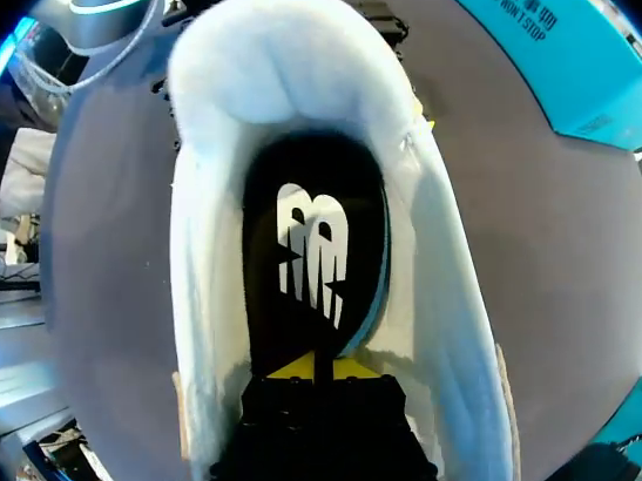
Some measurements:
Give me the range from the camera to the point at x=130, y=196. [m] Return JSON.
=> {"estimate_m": 0.159}
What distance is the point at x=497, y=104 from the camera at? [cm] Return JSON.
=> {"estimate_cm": 14.4}
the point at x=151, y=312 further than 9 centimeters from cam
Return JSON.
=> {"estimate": true}
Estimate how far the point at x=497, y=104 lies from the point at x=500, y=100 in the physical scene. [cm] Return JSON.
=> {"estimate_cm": 1.0}
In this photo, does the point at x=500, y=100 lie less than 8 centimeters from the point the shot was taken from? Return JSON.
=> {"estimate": false}
